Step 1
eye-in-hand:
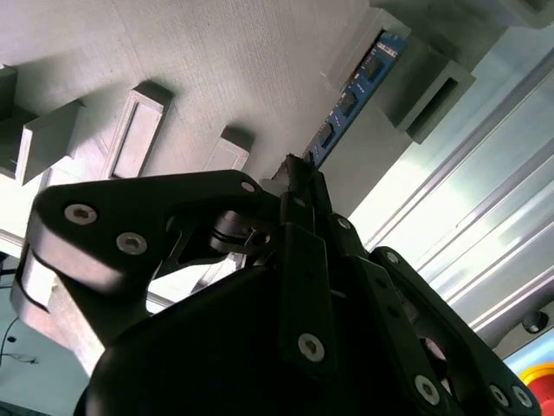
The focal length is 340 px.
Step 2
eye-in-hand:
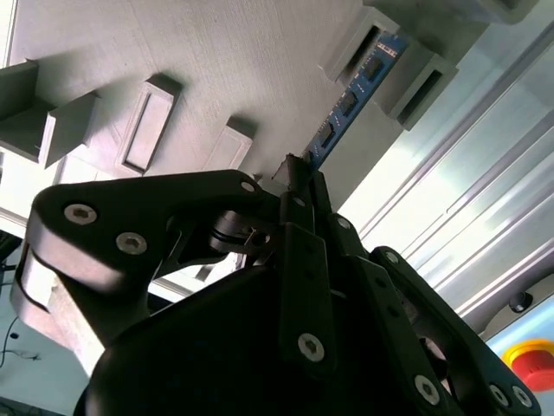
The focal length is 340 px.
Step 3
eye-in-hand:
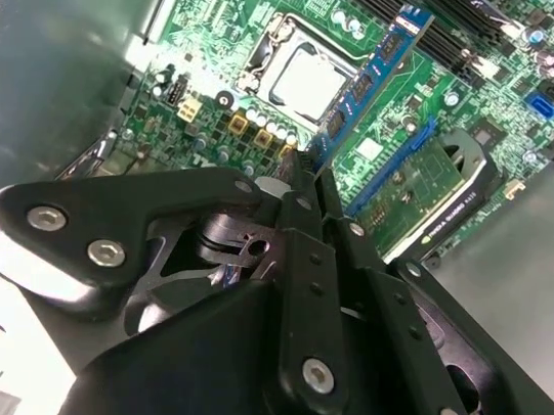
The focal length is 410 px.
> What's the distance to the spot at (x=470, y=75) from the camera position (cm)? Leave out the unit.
21.8
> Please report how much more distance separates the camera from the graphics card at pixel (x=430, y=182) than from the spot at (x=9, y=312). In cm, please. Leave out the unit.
13.9
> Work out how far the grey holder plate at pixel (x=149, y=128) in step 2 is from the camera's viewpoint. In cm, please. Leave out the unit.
19.3
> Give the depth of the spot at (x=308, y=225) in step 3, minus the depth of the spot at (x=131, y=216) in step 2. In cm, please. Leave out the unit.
3.6
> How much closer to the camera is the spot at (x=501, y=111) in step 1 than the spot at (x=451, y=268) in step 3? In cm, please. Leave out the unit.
11.3
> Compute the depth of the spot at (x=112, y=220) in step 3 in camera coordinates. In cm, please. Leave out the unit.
8.1
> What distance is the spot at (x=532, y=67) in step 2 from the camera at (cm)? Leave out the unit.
18.3
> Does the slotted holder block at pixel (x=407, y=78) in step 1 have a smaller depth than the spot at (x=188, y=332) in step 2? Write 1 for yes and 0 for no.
0
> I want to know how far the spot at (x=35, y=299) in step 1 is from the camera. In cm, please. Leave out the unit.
8.0
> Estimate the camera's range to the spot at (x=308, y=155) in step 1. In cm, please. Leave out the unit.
16.4
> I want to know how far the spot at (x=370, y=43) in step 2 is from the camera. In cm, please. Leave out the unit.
15.2
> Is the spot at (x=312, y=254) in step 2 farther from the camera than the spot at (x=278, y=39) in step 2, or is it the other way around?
spot at (x=278, y=39) in step 2
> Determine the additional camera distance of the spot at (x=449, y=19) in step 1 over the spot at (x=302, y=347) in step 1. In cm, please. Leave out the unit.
8.6
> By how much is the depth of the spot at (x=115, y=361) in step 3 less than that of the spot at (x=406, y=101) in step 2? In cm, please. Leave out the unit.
10.6
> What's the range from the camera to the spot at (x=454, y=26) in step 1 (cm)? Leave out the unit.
15.4
